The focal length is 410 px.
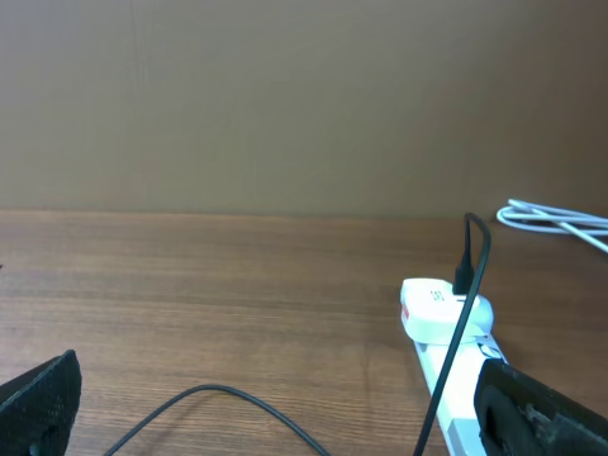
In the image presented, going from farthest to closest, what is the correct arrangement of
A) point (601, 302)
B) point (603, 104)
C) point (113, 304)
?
point (603, 104) > point (601, 302) > point (113, 304)

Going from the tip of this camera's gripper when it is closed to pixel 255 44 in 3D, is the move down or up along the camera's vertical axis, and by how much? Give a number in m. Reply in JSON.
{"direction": "up", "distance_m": 0.273}

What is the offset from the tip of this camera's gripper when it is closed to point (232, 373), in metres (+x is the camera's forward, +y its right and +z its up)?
(0.245, -0.054, -0.086)

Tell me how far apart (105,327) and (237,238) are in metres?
0.215

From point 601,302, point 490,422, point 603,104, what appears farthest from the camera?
point 603,104

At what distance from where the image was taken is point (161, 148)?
58.7 cm

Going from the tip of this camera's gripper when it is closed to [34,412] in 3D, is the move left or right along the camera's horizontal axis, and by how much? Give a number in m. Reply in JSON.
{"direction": "left", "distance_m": 0.045}

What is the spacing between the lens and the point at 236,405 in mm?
310

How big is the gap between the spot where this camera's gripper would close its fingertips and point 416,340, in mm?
275

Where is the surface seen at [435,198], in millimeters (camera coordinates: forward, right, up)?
(626, 195, 45)

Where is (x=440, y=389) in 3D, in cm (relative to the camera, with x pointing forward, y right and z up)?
(30.4, 9.8, -11.7)

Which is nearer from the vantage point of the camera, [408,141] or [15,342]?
[15,342]

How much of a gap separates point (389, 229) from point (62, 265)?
432mm

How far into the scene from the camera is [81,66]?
0.536 meters

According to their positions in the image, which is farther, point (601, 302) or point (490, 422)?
point (601, 302)

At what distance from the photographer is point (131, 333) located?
377mm

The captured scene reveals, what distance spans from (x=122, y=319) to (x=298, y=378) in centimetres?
18.6

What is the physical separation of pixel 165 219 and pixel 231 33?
0.276 metres

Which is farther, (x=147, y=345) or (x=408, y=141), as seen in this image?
(x=408, y=141)

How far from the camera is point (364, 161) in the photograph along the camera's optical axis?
1.970 ft

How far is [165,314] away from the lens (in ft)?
1.329

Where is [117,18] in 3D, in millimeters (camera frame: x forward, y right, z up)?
(512, -241, 271)

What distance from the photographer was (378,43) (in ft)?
1.747

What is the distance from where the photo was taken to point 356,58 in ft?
1.773

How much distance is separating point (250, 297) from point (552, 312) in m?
0.313

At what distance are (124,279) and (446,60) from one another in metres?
0.486

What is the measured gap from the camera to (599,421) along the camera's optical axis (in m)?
0.068
